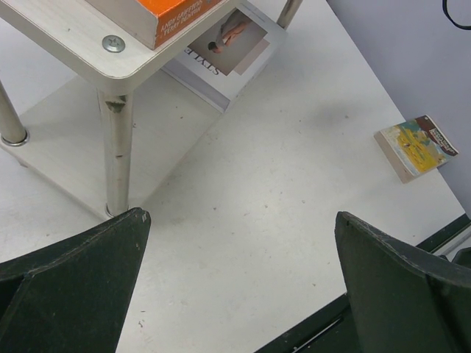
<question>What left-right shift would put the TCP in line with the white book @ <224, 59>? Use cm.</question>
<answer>4.5 cm to the left</answer>
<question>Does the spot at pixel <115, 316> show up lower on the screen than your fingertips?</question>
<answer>yes</answer>
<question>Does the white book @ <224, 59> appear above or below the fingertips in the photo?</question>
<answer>above</answer>
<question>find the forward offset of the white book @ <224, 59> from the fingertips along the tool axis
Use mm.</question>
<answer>409 mm</answer>
